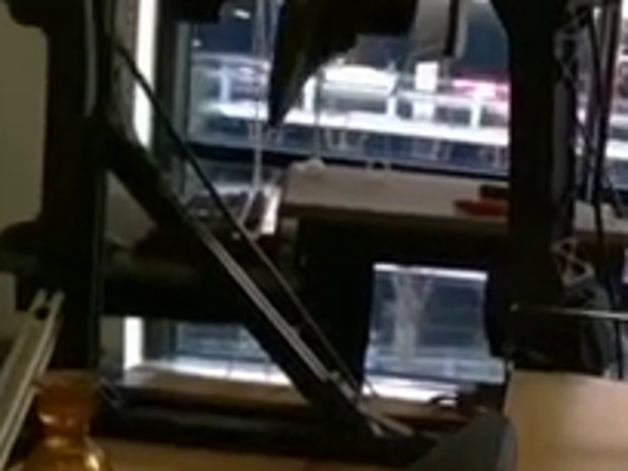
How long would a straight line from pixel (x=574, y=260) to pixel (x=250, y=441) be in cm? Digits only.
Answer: 28.7
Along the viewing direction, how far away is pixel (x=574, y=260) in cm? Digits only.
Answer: 71.0
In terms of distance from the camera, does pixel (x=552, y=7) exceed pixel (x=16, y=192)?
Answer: no
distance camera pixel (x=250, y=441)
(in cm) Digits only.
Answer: 80.1
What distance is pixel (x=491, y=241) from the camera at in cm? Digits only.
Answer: 115.8
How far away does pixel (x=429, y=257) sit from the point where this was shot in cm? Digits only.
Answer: 117.4
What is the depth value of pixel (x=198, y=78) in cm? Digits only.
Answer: 391.0
